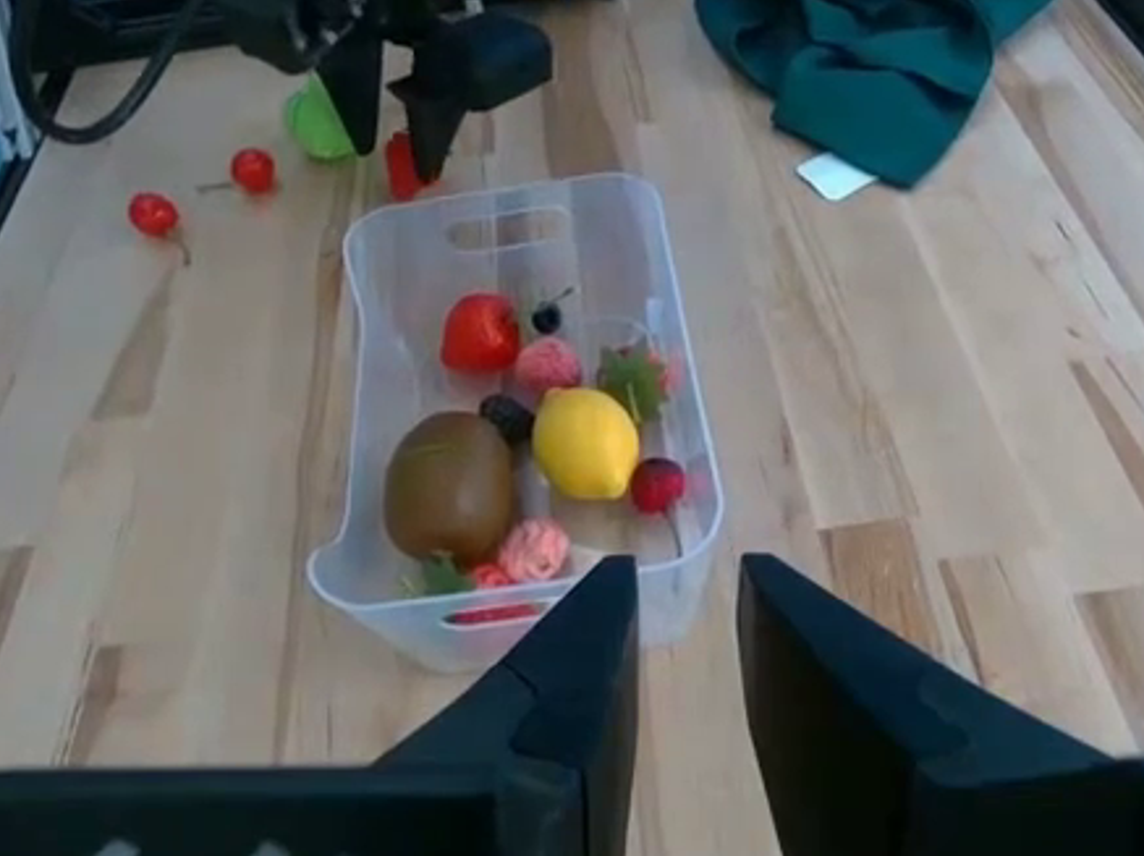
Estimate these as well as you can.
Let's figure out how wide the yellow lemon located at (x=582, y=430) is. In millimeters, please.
44 mm.

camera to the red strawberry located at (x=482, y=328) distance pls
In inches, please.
15.9 in.

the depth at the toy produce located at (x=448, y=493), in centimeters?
32.7 cm.

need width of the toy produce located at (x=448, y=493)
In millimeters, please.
52 mm.

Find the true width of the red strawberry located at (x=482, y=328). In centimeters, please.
3.7 cm.

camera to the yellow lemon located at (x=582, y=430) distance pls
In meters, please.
0.344 m.

